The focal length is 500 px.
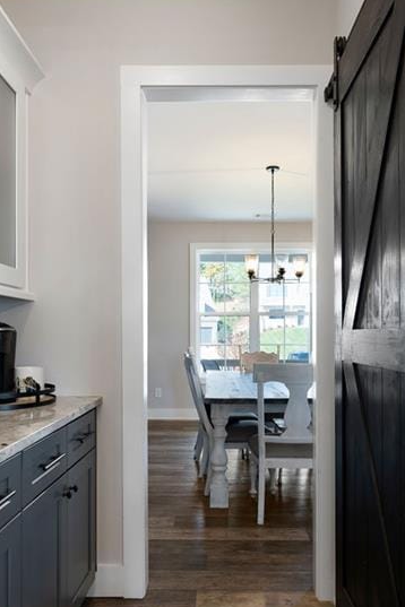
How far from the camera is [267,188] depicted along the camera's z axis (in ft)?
18.1

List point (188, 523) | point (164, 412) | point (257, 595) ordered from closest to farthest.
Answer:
1. point (257, 595)
2. point (188, 523)
3. point (164, 412)

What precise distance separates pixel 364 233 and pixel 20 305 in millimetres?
1544

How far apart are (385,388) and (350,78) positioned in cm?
117

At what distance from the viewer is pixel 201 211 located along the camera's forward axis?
6.60 meters

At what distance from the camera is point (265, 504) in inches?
135

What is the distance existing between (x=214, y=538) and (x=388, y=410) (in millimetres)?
1859

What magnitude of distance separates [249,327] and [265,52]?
4.97m

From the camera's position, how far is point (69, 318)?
7.67 feet

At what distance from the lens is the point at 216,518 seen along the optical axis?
10.4 ft

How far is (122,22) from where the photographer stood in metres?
2.40

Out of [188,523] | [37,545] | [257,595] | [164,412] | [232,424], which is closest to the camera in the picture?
[37,545]

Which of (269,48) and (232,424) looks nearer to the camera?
(269,48)

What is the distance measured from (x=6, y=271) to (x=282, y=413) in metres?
2.18

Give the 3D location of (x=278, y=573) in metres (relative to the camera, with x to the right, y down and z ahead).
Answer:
(0.38, 1.35, 2.42)

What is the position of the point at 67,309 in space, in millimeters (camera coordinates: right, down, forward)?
(-621, 30, 2339)

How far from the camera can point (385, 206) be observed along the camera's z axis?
1.48 m

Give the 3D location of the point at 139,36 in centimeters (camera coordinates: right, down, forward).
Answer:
(-29, -122, 239)

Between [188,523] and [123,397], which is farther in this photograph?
[188,523]

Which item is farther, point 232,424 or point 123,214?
point 232,424

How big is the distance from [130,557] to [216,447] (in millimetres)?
1342

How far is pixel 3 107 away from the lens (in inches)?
83.1

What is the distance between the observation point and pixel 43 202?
2.36 meters
